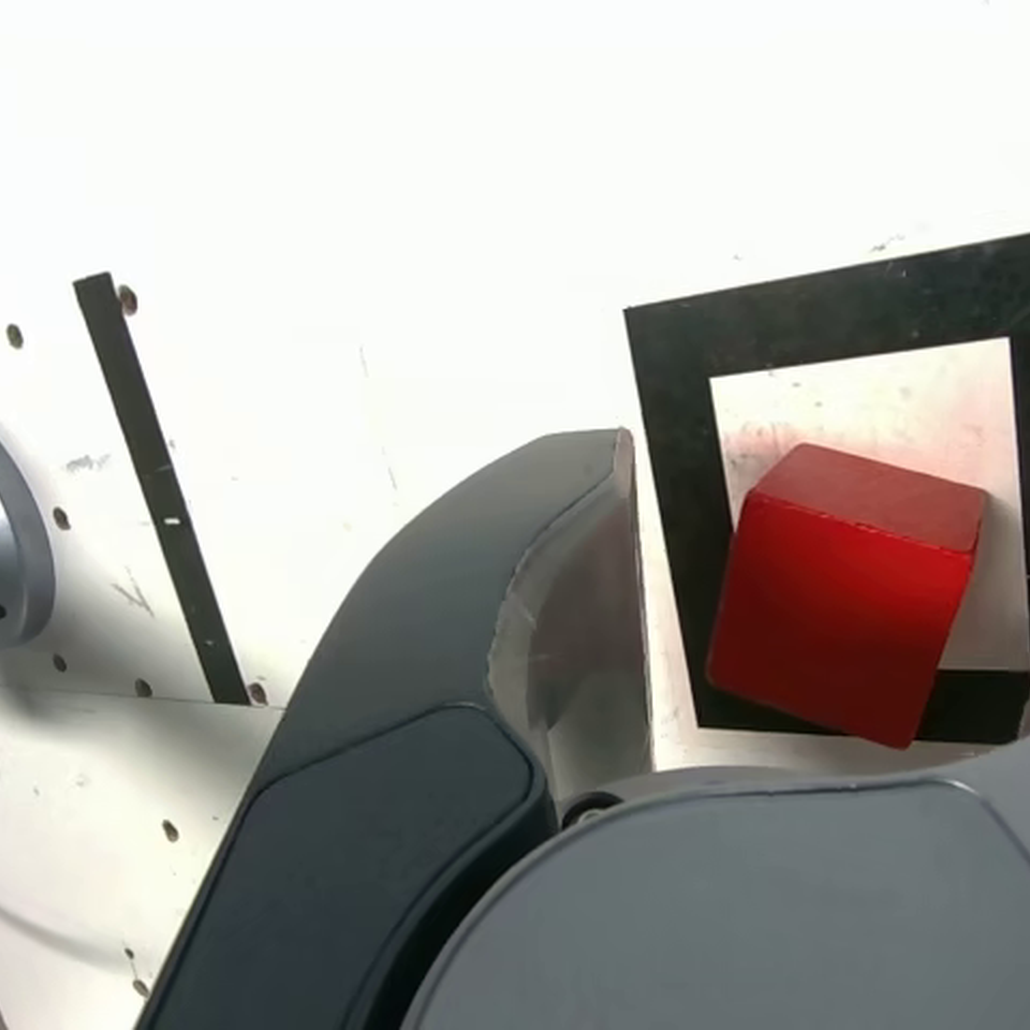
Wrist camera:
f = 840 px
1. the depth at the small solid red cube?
146 millimeters.
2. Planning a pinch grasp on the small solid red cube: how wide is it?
40 millimeters.
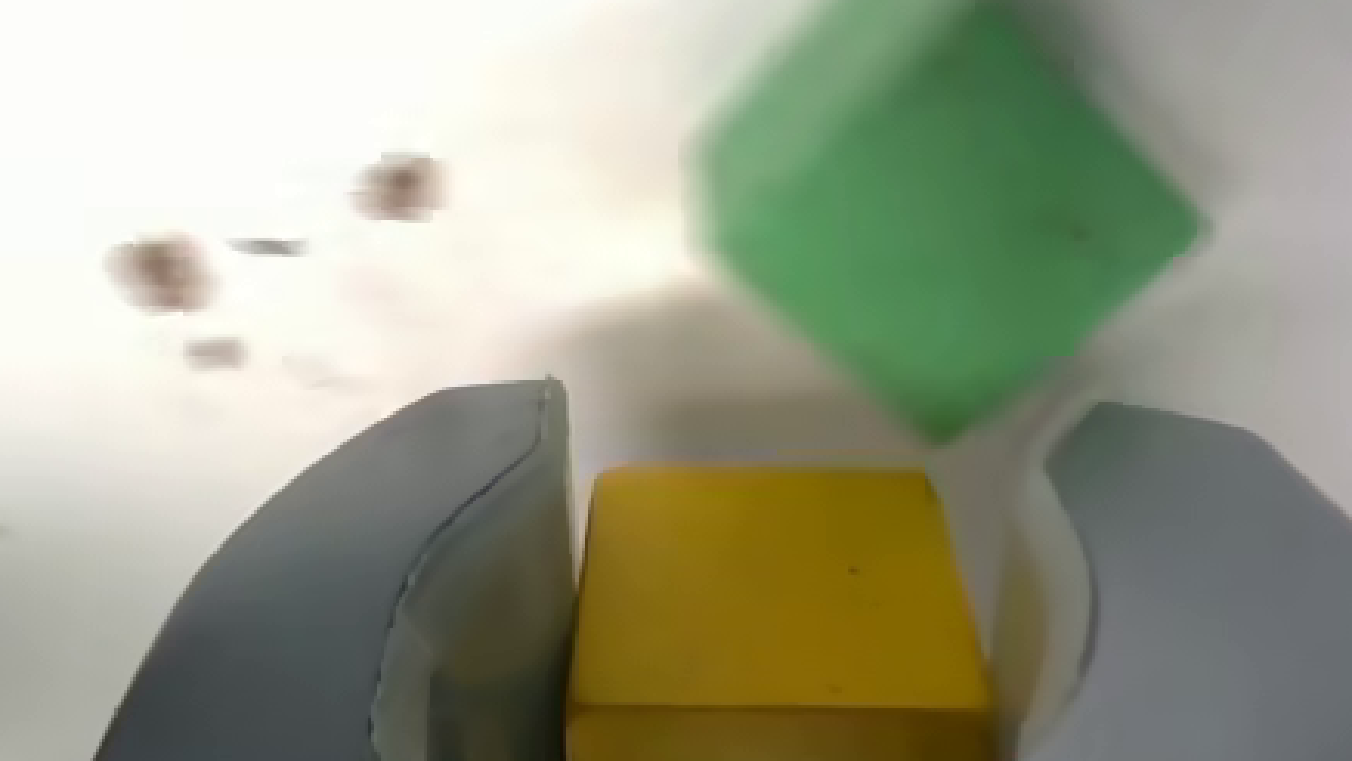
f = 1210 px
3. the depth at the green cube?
132 millimeters.
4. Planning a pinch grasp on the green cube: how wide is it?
38 millimeters.
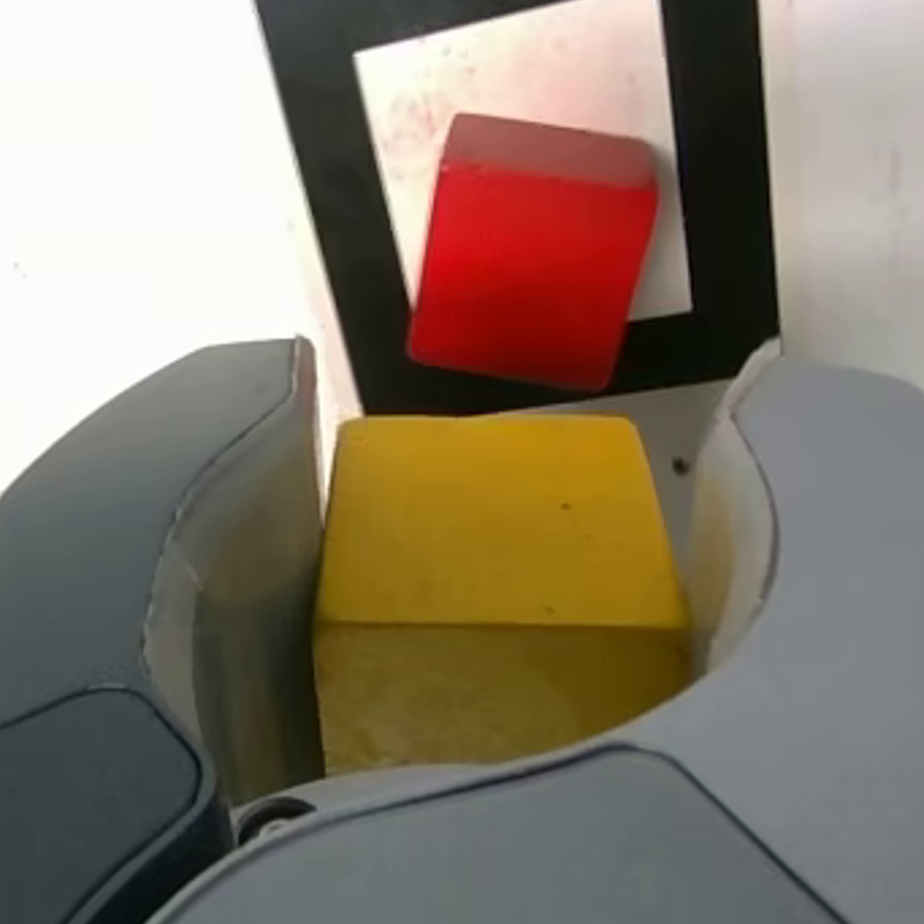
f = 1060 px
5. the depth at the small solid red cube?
192 millimeters.
